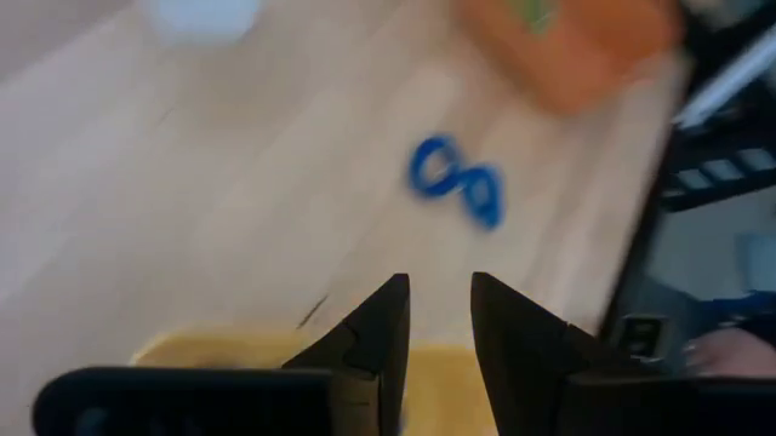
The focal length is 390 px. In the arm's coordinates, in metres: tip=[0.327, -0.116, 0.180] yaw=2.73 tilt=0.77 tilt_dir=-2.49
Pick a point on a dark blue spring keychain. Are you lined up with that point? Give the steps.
Dark blue spring keychain: at (478, 179)
Spot straight below the gripper: (292, 324)
Gap right in the image ≈ 0.152 m
Gap up in the image ≈ 0.129 m
Image right, in the arm's axes = (cos(yaw), sin(yaw)) = (cos(2.73), sin(2.73)) = (-0.916, 0.400)
Image up, in the arm's axes = (-sin(yaw), cos(yaw)) = (-0.400, -0.916)
Move = gap right × image right + gap up × image up = 0.152 × (-0.916, 0.400) + 0.129 × (-0.400, -0.916) = (-0.191, -0.057) m
New position = tip + move = (0.327, -0.116) + (-0.191, -0.057) = (0.136, -0.173) m
Length of the move = √((-0.191)² + (-0.057)²) = 0.199 m
Lined up (within 0.02 m)? 0.199 ≥ 0.02, so no
